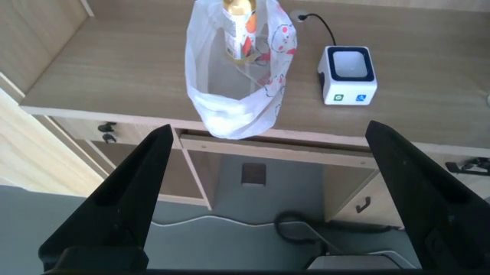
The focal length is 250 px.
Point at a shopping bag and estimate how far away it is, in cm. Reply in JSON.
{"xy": [229, 84], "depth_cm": 54.1}
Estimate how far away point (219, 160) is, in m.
1.186
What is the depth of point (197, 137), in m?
0.582
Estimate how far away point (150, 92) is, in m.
0.530
